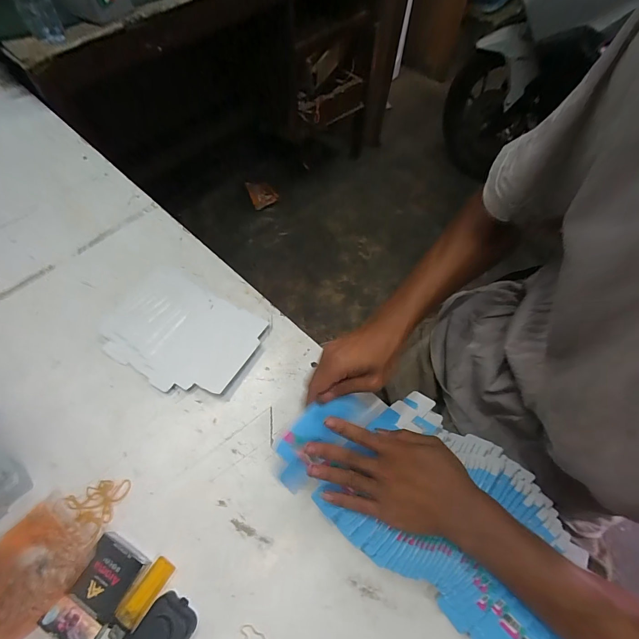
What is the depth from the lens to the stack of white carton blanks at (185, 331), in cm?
49.4
